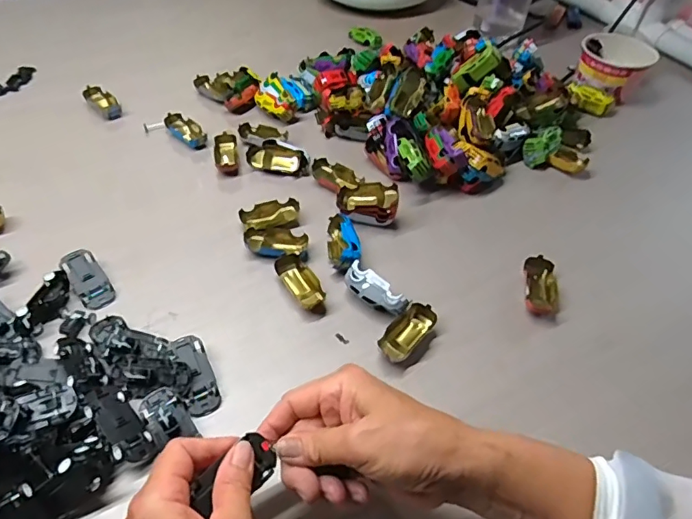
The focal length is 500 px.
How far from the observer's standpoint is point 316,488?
301 millimetres

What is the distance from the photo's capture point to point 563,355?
46.0 centimetres

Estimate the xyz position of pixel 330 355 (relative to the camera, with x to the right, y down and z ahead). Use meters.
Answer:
(-0.014, 0.084, 0.436)

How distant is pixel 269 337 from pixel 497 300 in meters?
0.217

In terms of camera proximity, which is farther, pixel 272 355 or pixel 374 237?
pixel 374 237

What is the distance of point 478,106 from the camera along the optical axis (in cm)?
63.4

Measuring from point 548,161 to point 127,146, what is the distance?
1.717 feet

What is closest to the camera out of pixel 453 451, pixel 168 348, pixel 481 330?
pixel 453 451

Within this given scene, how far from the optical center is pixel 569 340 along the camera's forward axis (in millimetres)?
463

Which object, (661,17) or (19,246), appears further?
(661,17)

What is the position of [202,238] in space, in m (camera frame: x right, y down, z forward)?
(-0.154, -0.022, 0.523)

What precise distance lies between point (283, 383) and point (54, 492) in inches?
7.09

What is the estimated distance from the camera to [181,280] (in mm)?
483

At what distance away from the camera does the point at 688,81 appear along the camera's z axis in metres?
0.735

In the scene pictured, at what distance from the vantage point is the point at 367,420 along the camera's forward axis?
0.959ft

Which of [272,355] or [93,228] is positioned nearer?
[272,355]

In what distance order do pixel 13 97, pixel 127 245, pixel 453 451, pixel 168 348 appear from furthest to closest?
pixel 13 97 > pixel 127 245 > pixel 168 348 > pixel 453 451

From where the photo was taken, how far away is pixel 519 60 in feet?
2.326

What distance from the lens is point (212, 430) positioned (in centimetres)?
37.6

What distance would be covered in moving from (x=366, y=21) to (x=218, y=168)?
468mm

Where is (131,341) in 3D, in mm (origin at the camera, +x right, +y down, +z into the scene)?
(-178, 68, 405)

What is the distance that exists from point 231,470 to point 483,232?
37.7cm

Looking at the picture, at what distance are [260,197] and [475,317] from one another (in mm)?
268
